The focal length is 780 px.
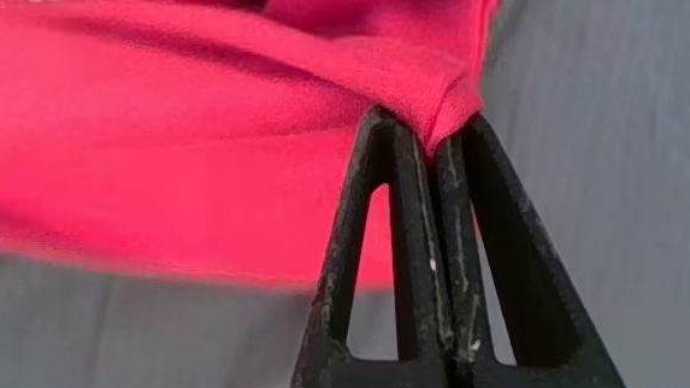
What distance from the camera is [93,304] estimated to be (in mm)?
300

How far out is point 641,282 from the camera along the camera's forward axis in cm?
28.6

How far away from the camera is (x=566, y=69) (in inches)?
11.25

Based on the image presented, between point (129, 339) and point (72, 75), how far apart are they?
117mm

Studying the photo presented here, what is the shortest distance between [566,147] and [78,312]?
0.637 feet

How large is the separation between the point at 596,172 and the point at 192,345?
16.3cm

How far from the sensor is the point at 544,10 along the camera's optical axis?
0.930ft

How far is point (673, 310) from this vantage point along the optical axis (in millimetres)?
285

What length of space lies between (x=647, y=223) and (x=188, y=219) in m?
0.164

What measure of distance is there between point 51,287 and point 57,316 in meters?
0.011

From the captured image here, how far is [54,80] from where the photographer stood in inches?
8.79

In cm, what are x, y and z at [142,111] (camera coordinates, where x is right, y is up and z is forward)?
(-5.4, 2.2, 20.9)

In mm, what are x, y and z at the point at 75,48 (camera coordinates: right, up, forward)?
(-78, 42, 221)

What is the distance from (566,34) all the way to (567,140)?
3.9cm

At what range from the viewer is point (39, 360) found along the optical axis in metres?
0.304

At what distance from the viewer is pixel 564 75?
28.6 centimetres

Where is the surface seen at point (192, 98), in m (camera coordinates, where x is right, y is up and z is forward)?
(-0.040, 0.026, 0.204)

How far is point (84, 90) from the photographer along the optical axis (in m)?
0.217
